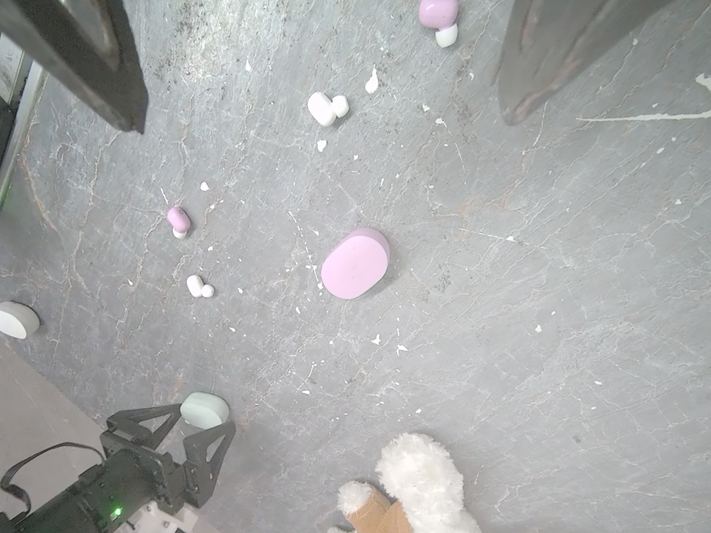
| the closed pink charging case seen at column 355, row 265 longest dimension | 2.4 inches. |
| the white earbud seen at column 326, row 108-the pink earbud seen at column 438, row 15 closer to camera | The pink earbud. |
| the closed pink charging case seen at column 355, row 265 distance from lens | 11.2 inches. |
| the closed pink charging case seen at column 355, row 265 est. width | 1.6 inches. |
